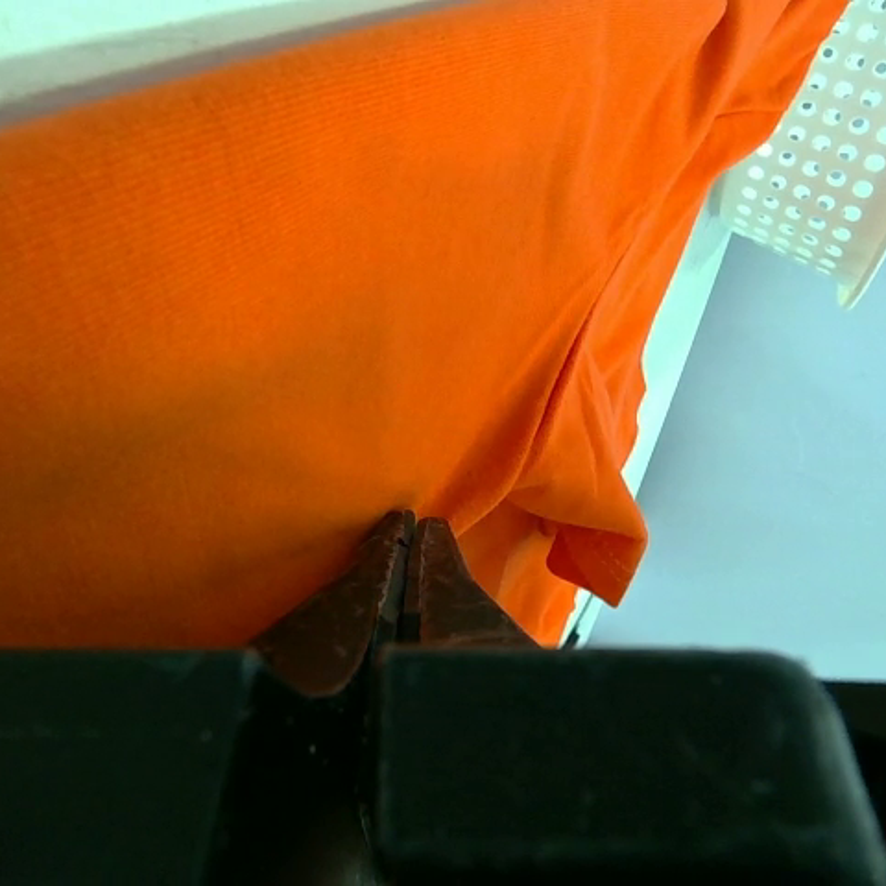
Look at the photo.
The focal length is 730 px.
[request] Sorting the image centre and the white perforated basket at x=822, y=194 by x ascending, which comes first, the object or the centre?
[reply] the centre
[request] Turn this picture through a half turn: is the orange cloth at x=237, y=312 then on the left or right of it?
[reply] right
